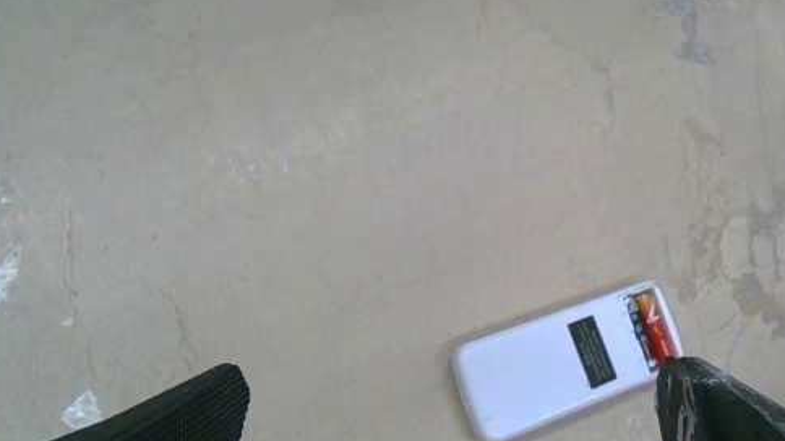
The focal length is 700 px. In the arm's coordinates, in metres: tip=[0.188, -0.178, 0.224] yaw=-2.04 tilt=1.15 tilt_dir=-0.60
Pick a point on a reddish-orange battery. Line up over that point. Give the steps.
Reddish-orange battery: pixel (651, 313)
Going straight down, the gripper lands at: (348, 420)
Error right in the picture ~ 0.167 m
Error up in the picture ~ 0.064 m
Picture right, in the arm's axes = (cos(yaw), sin(yaw)) = (cos(-2.04), sin(-2.04)) = (-0.452, -0.892)
Picture up, in the arm's axes = (-sin(yaw), cos(yaw)) = (0.892, -0.452)
Move = error right * picture right + error up * picture up = 0.167 * (-0.452, -0.892) + 0.064 * (0.892, -0.452) = (-0.018, -0.178) m
New position = tip + move = (0.188, -0.178) + (-0.018, -0.178) = (0.170, -0.356) m
Distance to move = sqrt((-0.018)**2 + (-0.178)**2) = 0.179 m
Lined up before the move (within 0.02 m)? 0.179 >= 0.02, so no
